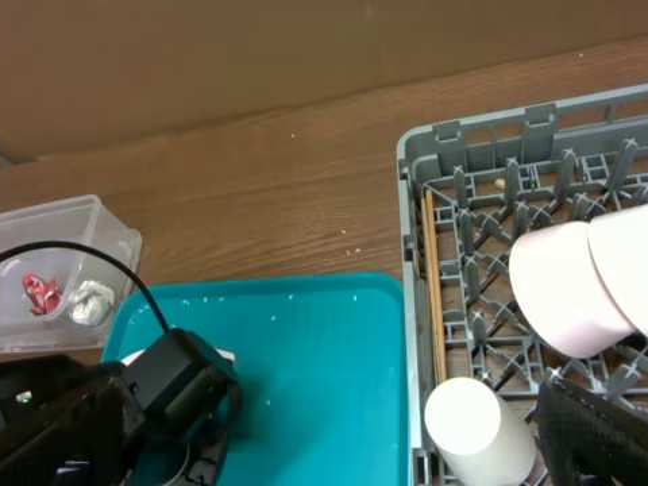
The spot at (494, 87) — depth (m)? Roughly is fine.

about 0.61m

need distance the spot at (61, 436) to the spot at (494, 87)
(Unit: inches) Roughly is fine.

about 26in

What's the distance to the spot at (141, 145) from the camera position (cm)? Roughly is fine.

about 83cm

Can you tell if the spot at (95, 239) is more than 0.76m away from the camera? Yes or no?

no

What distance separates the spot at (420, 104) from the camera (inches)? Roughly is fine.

about 25in

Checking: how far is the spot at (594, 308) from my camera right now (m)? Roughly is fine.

about 0.33m

